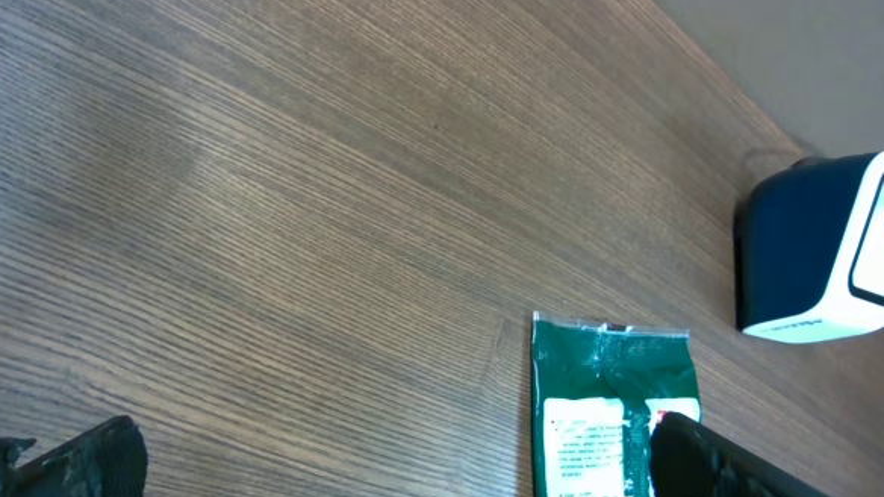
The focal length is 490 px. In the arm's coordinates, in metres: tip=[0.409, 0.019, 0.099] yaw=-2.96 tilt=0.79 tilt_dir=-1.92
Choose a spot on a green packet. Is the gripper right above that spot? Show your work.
Green packet: at (613, 376)
Going straight down, the gripper lands at: (267, 404)
Error right in the image: about 0.193 m
Error up in the image: about 0.012 m
Image right, in the arm's axes = (cos(yaw), sin(yaw)) = (cos(-2.96), sin(-2.96)) = (-0.984, -0.181)
Image up, in the arm's axes = (-sin(yaw), cos(yaw)) = (0.181, -0.984)
Move = error right * image right + error up * image up = 0.193 * (-0.984, -0.181) + 0.012 * (0.181, -0.984) = (-0.188, -0.047) m
Goal = tip + move = (0.409, 0.019) + (-0.188, -0.047) = (0.221, -0.028) m
Distance to move = sqrt((-0.188)^2 + (-0.047)^2) = 0.194 m
Lined up (within 0.02 m)? 0.194 >= 0.02, so no
